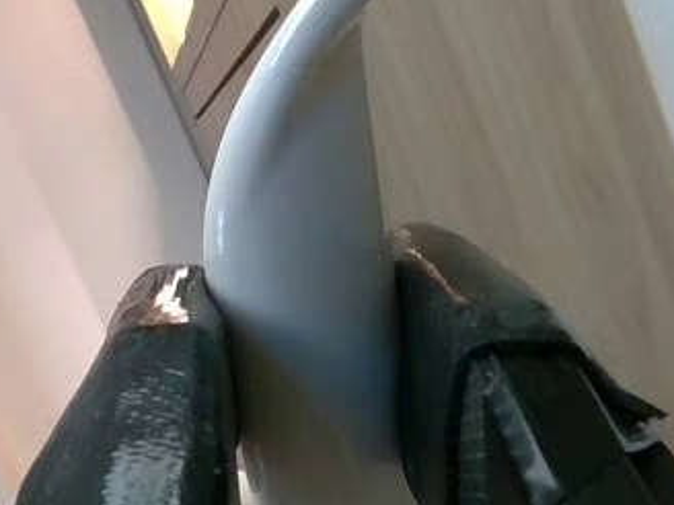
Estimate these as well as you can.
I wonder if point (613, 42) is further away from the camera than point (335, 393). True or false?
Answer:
true
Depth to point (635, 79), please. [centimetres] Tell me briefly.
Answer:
Point (635, 79) sits 112.7 cm from the camera.
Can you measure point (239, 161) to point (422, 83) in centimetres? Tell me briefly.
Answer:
distance from point (239, 161) to point (422, 83) is roughly 100.9 cm
